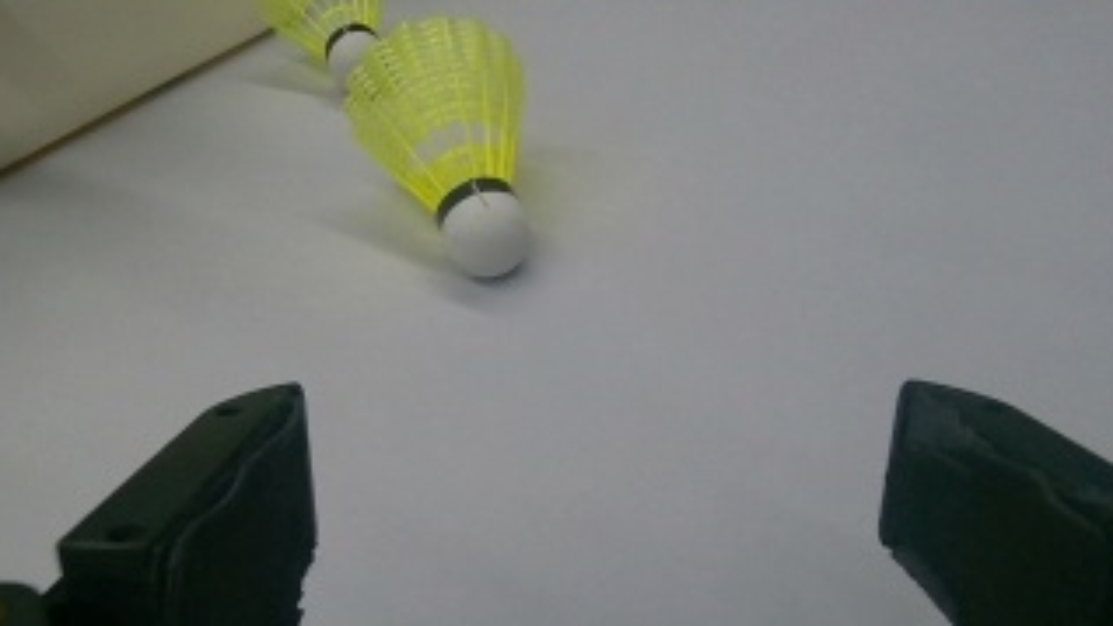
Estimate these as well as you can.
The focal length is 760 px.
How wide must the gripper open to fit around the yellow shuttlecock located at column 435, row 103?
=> Probably around 2.0 inches.
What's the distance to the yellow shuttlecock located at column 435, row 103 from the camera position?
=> Somewhere near 9.4 inches.
